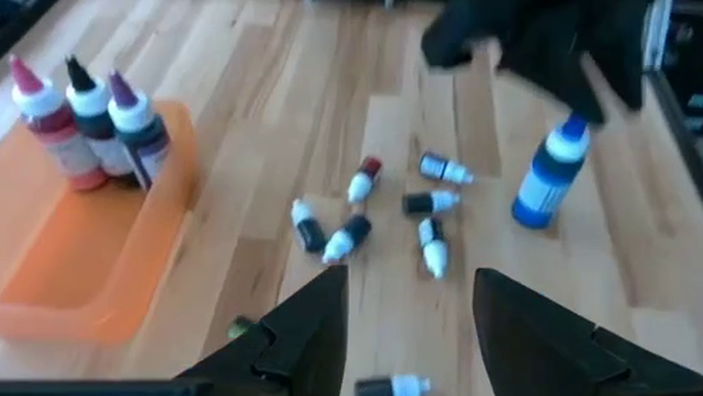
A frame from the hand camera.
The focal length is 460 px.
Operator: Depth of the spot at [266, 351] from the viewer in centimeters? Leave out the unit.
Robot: 6.5
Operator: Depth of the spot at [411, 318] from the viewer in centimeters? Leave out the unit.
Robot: 33.6
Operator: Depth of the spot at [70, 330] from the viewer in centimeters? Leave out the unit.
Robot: 29.2
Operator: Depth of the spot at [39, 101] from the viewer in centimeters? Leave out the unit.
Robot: 33.8
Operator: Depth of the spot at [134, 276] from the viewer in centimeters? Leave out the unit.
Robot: 32.3
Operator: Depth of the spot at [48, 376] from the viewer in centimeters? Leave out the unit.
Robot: 31.0
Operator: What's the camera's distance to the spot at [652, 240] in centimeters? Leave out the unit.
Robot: 38.0
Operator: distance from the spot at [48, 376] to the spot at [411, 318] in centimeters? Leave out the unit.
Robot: 24.7
